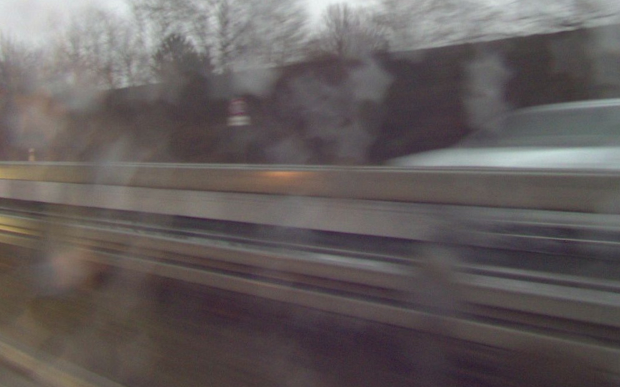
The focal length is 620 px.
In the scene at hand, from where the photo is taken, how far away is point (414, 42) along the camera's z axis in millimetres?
24043

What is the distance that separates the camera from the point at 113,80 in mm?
43715

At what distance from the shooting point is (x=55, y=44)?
46.5 metres

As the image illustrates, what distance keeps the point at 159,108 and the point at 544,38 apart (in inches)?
938

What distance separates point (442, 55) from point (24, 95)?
147ft

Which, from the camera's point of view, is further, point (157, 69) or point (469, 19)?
point (157, 69)

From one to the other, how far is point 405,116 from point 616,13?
8143 millimetres

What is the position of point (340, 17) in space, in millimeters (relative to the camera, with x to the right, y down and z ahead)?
(1466, -8220, 29332)

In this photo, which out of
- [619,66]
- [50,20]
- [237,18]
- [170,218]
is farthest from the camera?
[50,20]

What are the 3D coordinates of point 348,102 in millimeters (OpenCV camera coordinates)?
(1592, -3648, 25387)

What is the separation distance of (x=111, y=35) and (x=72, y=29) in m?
7.92

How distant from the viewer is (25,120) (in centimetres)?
4699

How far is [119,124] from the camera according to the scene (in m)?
46.3

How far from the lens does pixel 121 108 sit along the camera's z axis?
42467 mm

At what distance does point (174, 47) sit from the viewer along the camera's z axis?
33.7 m

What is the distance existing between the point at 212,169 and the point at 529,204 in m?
28.2

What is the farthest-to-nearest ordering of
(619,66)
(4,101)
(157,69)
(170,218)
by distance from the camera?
(4,101) > (157,69) > (619,66) > (170,218)

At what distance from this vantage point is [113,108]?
1675 inches

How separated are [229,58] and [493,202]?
30.3 metres

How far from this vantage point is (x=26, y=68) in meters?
53.1

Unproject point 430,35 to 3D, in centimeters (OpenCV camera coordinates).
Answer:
(518, -664, 2626)

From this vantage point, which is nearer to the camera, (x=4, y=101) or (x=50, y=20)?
(x=50, y=20)

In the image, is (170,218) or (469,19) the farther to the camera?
(469,19)
